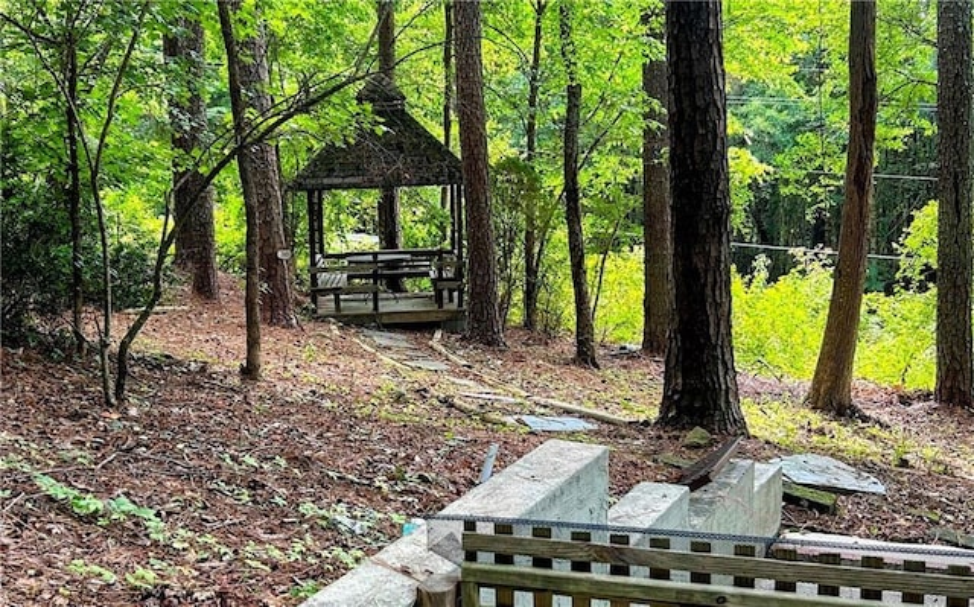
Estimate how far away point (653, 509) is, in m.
3.963
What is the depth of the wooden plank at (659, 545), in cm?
256.4
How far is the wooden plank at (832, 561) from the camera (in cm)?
238.9
